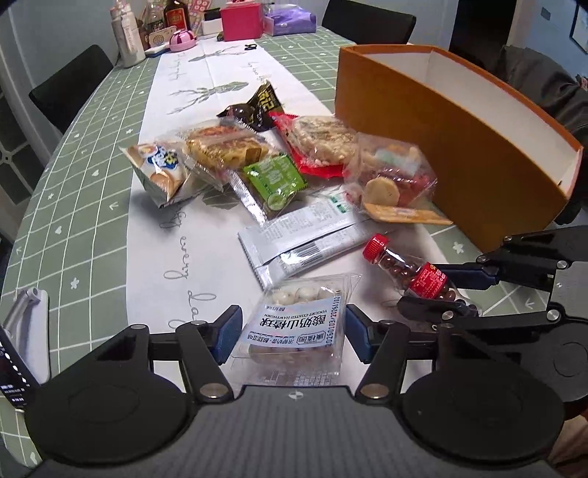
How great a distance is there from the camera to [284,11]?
24.80 inches

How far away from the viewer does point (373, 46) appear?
28.3 cm

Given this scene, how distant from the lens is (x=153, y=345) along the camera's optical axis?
0.286 feet

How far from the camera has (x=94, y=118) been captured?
0.435 meters

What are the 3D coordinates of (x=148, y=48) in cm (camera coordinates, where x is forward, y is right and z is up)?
(71.9, -55.2, 74.2)

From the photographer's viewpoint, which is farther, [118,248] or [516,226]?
[118,248]

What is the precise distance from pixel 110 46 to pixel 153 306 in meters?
1.140

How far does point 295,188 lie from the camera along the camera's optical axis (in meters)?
0.250

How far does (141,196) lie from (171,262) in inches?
4.37

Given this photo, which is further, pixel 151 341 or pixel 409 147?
pixel 409 147

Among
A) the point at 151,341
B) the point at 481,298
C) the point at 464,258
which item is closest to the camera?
the point at 151,341

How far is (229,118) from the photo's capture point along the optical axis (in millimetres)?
313

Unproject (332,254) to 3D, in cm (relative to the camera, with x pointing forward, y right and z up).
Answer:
(23.3, 3.2, -0.8)

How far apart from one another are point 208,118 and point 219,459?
16.89 inches

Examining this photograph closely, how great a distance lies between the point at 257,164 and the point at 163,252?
0.124 metres

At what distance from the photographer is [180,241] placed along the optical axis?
250 mm

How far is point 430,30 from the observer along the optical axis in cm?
99.3

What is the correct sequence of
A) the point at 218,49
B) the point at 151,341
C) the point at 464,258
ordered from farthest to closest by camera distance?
1. the point at 218,49
2. the point at 464,258
3. the point at 151,341

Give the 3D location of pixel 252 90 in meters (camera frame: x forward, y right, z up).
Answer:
(0.428, -0.076, 0.275)

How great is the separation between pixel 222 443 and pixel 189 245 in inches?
8.89

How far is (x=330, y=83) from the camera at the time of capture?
442 millimetres

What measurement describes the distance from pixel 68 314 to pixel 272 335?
0.769ft

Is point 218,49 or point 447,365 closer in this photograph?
point 447,365
